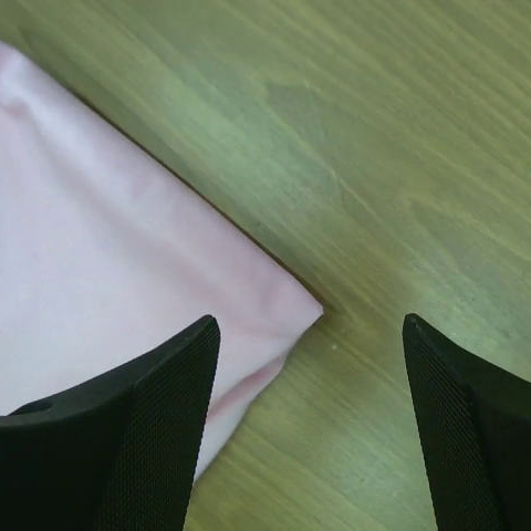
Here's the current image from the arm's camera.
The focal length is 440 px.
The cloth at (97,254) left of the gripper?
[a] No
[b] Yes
[b]

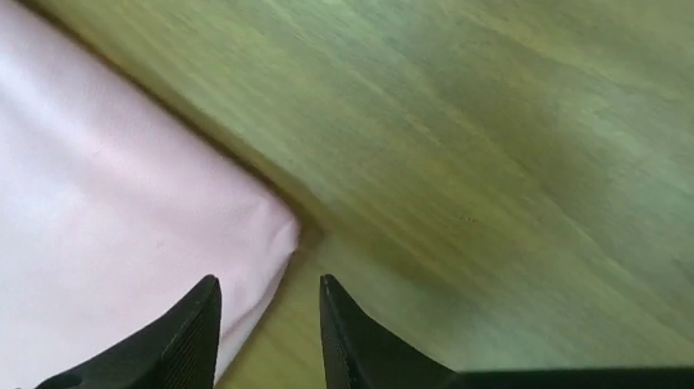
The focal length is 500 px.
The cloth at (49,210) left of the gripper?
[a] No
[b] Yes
[b]

